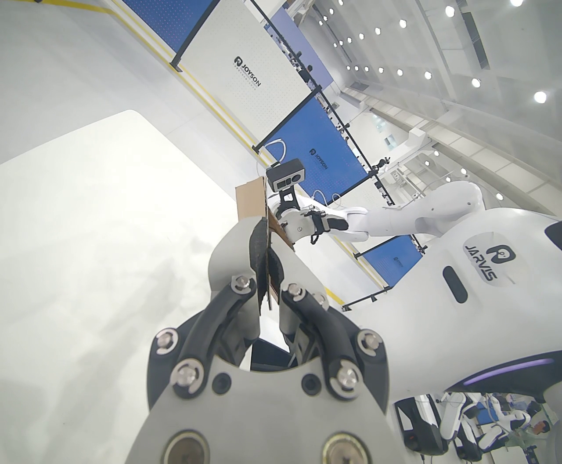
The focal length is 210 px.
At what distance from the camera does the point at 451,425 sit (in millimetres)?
1866

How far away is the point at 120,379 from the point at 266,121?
10.324ft

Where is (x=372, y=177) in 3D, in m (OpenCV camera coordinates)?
(1.664, -0.949, 3.337)

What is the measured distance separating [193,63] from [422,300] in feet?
10.952

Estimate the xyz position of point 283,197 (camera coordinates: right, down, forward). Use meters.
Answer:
(0.031, -0.082, 0.445)

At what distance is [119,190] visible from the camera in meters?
0.450

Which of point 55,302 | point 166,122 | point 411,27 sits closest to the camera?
point 55,302

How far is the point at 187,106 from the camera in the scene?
2.217 m

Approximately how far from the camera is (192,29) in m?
2.264

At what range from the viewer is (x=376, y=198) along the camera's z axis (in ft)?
11.299

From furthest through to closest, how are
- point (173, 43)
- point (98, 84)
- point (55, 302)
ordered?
point (173, 43), point (98, 84), point (55, 302)

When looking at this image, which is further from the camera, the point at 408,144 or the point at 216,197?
the point at 408,144

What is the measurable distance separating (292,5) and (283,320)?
19.532 ft

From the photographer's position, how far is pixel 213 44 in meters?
2.348

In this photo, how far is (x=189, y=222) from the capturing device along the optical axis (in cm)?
56.8

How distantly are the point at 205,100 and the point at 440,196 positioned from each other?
292.4 centimetres

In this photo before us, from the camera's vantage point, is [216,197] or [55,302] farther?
[216,197]

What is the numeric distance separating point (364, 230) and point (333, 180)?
3.004 metres

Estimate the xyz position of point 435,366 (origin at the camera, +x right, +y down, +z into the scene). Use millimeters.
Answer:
(284, 221, 336)

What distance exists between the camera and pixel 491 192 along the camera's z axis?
428.8cm

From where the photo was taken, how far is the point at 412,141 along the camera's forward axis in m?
5.486

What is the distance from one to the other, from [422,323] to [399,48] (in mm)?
7011

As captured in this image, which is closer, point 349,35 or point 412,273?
point 412,273
